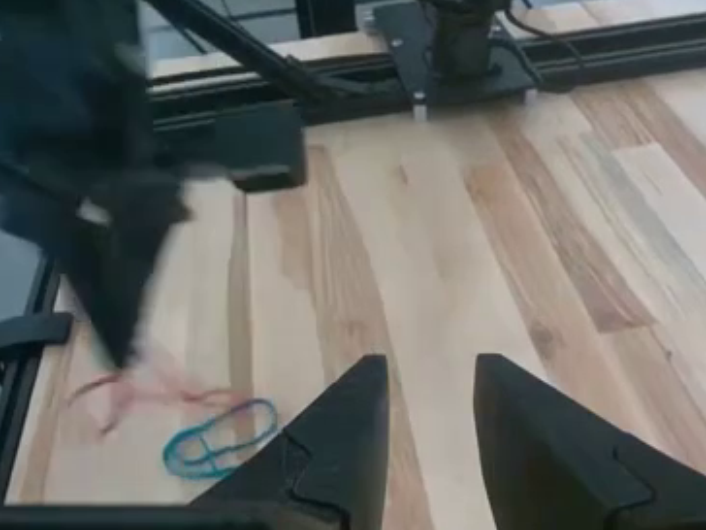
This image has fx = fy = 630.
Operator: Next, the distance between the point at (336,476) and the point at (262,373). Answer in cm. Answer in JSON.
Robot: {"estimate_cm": 34.4}
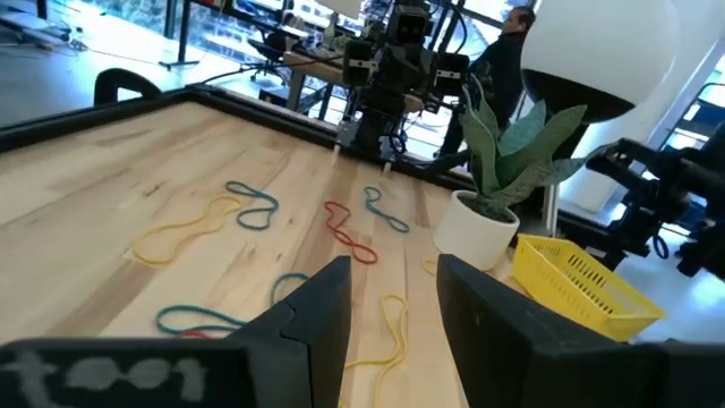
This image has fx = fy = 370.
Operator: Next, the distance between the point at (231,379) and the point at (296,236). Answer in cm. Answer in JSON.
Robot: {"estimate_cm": 39.2}
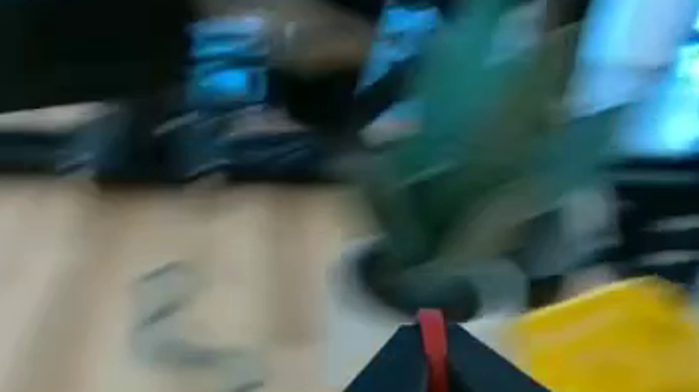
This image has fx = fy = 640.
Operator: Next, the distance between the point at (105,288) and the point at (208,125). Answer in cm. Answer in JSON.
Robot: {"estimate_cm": 19.3}
